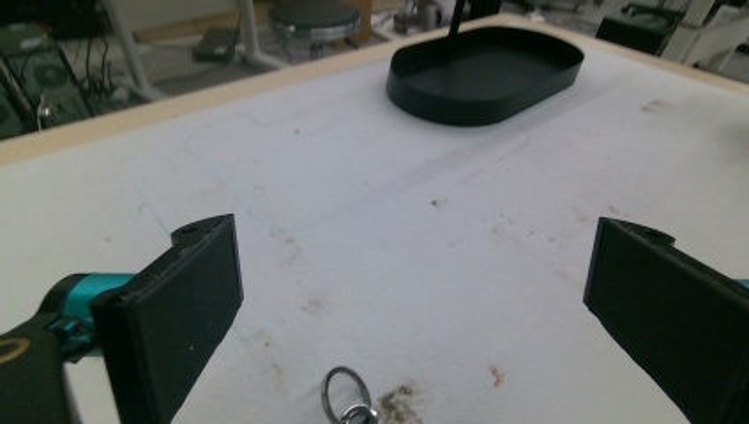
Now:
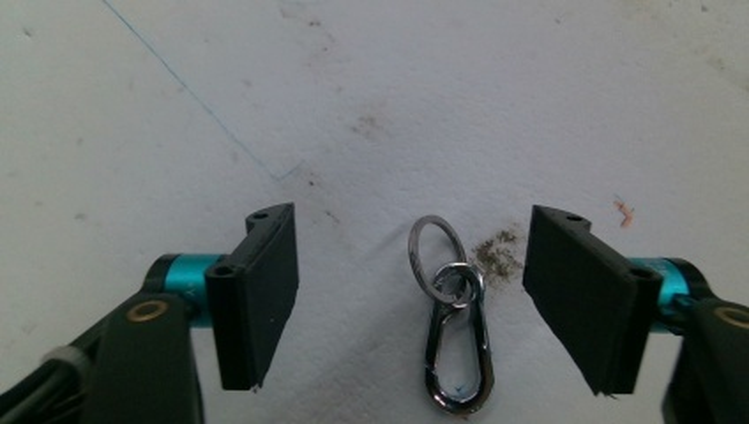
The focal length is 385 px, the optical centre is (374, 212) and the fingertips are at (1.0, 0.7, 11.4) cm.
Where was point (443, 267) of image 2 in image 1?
[350, 407]
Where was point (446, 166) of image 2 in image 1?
[365, 336]
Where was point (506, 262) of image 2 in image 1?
[402, 410]
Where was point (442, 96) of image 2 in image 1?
[368, 289]
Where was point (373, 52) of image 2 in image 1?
[326, 259]
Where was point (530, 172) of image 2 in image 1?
[426, 343]
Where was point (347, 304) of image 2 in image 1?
out of view
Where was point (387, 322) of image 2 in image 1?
out of view
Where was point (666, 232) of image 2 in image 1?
[529, 393]
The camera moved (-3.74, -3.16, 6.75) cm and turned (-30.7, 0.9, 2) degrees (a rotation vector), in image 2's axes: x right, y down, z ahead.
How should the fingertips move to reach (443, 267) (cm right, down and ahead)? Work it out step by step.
Same point in image 1: (350, 407)
Lens distortion: small
With the camera's turn undone = (350, 407) rotated by (30.7, -0.9, -2) degrees = (349, 187)
Parallax in x = 349 − 443 = -94 px
Pixels from centre = 349 − 374 = -25 px
Depth = (focal length × move right − pixels from centre × move ahead) / parallax = (385 × (-3.74) − (-25) × 6.75) / (-94) = (-1439.9 − (-168.75)) / (-94) = -1271.15 / (-94) = 13.5 cm
Right of the camera = (x − centre x) × depth / focal length = (443 − 374) × 13.5 / 385 = 2.4 cm
Down from the camera = (y − centre y) × depth / focal length = (267 − 212) × 13.5 / 385 = 1.9 cm
From the fingertips = (right, down, depth) − fingertips = (2.4, 1.9, 13.5) − (1.0, 0.7, 11.4) = (1.4, 1.2, 2.1) cm
Between the fingers? no
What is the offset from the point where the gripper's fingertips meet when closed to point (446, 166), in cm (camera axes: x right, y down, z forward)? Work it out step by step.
Same point in image 1: (365, 336)
Lens distortion: small
With the camera's turn undone = (365, 336) rotated by (30.7, -0.9, -2) degrees = (360, 125)
Parallax in x = 360 − 446 = -86 px
Pixels from centre = 360 − 374 = -14 px
Depth = (focal length × move right − pixels from centre × move ahead) / parallax = (385 × (-3.74) − (-14) × 6.75) / (-86) = (-1439.9 − (-94.5)) / (-86) = -1345.4 / (-86) = 15.6 cm
Right of the camera = (x − centre x) × depth / focal length = (446 − 374) × 15.6 / 385 = 2.9 cm
Down from the camera = (y − centre y) × depth / focal length = (166 − 212) × 15.6 / 385 = -1.9 cm
From the fingertips = (right, down, depth) − fingertips = (2.9, -1.9, 15.6) − (1.0, 0.7, 11.4) = (1.9, -2.6, 4.2) cm
Between the fingers? no
